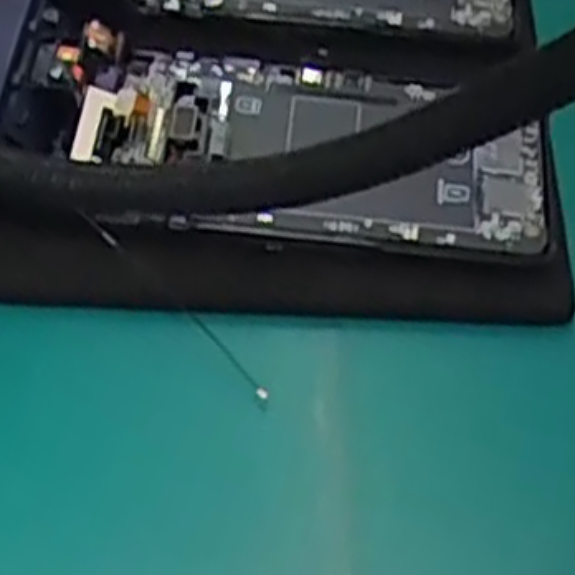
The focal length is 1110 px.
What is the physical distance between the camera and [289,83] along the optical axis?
0.432m

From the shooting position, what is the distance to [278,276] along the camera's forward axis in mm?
392

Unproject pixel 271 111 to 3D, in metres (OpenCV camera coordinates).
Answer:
(-0.006, -0.068, 0.426)

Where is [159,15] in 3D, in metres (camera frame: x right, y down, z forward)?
(-0.053, -0.112, 0.454)

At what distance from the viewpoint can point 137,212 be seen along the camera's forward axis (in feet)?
1.281

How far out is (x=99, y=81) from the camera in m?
0.403

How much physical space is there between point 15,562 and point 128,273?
106 millimetres

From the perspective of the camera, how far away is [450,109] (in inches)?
17.02

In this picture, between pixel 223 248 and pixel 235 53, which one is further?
pixel 235 53

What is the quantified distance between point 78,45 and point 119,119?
30 millimetres

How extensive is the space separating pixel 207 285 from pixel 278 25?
128 millimetres

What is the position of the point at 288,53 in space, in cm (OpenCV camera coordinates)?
(0.0, -9.6, 45.1)

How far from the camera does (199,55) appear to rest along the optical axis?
1.423 ft

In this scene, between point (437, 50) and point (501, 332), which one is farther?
point (437, 50)

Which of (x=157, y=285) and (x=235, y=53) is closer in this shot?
(x=157, y=285)

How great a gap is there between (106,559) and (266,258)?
0.388ft

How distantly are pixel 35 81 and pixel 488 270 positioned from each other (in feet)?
0.560

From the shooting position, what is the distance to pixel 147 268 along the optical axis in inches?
15.25

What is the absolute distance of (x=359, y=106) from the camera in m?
0.428

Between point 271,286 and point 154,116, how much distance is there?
81 mm

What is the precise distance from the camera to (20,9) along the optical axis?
39.3 cm
